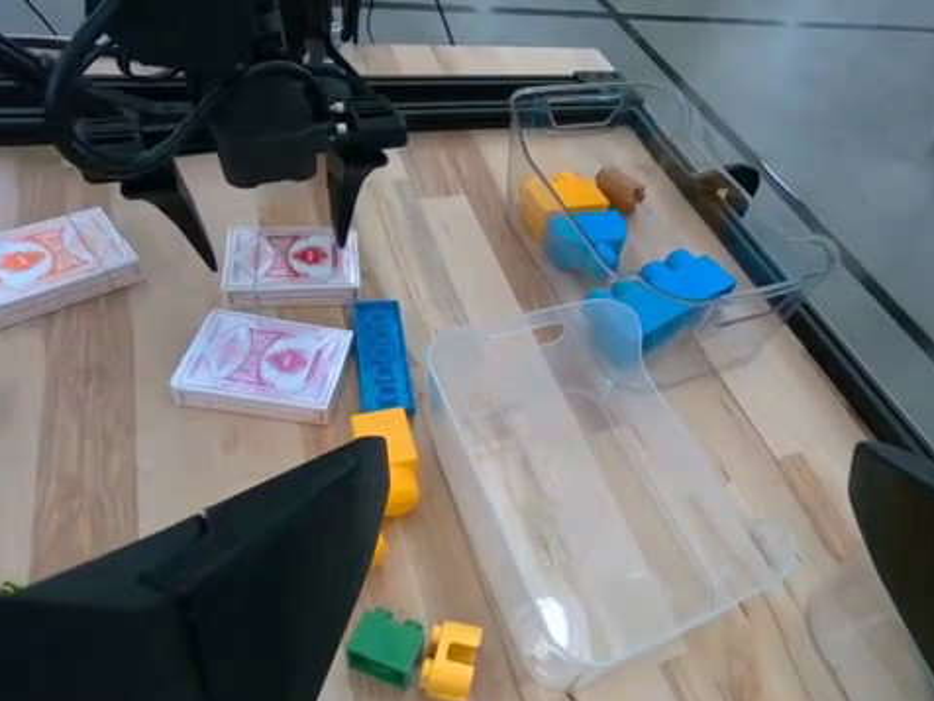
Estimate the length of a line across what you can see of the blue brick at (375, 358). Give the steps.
Actual size: about 3.2 cm
Endpoints: (358, 360), (407, 355)
Apparent size = sqrt((407 - 358)^2 + (360 - 355)^2) = 49 px
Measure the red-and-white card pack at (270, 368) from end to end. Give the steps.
Actual size: about 9.5 cm
Endpoints: (185, 354), (340, 380)
Apparent size = sqrt((340 - 185)^2 + (380 - 354)^2) = 157 px
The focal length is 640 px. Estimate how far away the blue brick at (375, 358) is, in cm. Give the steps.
Distance = focal length * actual size / apparent size = 640 * 3.2 / 49 = 41.8 cm
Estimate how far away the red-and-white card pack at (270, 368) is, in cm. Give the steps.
Distance = focal length * actual size / apparent size = 640 * 9.5 / 157 = 38.7 cm
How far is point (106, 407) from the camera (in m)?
0.379
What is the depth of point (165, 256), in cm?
46.5
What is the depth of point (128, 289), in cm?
43.9
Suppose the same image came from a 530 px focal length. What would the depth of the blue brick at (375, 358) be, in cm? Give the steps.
Distance = focal length * actual size / apparent size = 530 * 3.2 / 49 = 34.6 cm
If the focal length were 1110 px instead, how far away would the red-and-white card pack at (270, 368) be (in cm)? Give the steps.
Distance = focal length * actual size / apparent size = 1110 * 9.5 / 157 = 67.2 cm
